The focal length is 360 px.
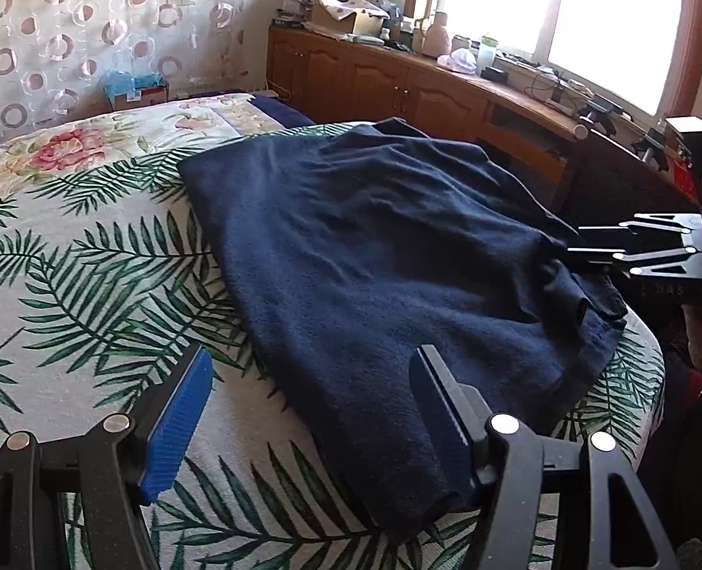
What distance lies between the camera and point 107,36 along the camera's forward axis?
116.8cm

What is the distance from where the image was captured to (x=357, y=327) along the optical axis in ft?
0.58

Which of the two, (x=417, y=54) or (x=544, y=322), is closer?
(x=544, y=322)

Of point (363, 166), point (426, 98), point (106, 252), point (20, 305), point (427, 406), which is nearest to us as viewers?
point (427, 406)

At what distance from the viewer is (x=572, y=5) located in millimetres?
960

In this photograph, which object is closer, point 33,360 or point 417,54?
point 33,360

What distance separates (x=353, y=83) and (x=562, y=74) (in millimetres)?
951

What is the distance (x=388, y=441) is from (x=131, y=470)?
3.87 inches

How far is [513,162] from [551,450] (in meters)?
1.40

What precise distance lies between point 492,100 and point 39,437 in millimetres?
1360

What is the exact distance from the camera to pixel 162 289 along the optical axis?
19.6 centimetres

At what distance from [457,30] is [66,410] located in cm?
177.6

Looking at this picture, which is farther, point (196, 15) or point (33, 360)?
point (196, 15)

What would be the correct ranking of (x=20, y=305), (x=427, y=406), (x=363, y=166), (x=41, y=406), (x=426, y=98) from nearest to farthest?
(x=427, y=406), (x=41, y=406), (x=20, y=305), (x=363, y=166), (x=426, y=98)

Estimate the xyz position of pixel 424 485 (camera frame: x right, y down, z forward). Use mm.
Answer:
(30, 76, 122)

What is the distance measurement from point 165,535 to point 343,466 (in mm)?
80

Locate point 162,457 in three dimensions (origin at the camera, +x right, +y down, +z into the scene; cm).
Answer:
(-4.2, 4.1, 6.9)

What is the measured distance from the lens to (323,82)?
1601 mm

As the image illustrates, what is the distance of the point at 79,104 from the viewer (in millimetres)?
1285

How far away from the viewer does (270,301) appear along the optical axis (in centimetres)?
18.9

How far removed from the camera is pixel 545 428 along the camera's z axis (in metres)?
0.16

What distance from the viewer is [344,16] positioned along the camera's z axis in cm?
134.2

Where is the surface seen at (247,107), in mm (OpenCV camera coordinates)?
(-370, -649, 1181)
